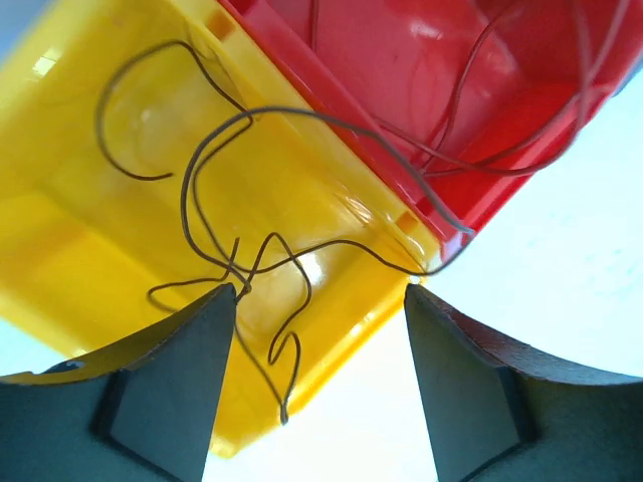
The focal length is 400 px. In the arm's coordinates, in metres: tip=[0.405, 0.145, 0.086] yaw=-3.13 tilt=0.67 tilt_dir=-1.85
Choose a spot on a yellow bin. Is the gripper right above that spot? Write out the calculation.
Yellow bin: pixel (92, 235)
Going straight down, the gripper lands at: (293, 248)
Offset right in the image ≈ -0.098 m
Offset up in the image ≈ 0.012 m
Image right, in the arm's axes = (cos(yaw), sin(yaw)) = (cos(-3.13), sin(-3.13)) = (-1.000, -0.012)
Image up, in the arm's axes = (-sin(yaw), cos(yaw)) = (0.012, -1.000)
Move = offset right × image right + offset up × image up = -0.098 × (-1.000, -0.012) + 0.012 × (0.012, -1.000) = (0.098, -0.011) m
New position = tip + move = (0.405, 0.145) + (0.098, -0.011) = (0.503, 0.134) m
Distance to move = √(0.098² + (-0.011)²) = 0.099 m
Lined up (within 0.02 m)? 0.099 ≥ 0.02, so no
